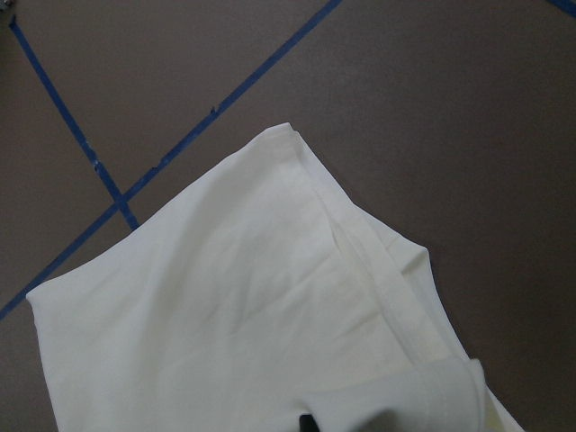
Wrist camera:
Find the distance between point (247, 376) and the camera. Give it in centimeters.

32.1 cm.

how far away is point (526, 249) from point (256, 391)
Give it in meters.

Looks like 0.220 m.

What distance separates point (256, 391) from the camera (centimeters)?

31.6 cm.

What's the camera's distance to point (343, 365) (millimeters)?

Its depth is about 301 mm.

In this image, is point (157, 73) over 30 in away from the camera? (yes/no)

no

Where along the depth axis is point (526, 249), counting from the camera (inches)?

I'd say 11.2 in.

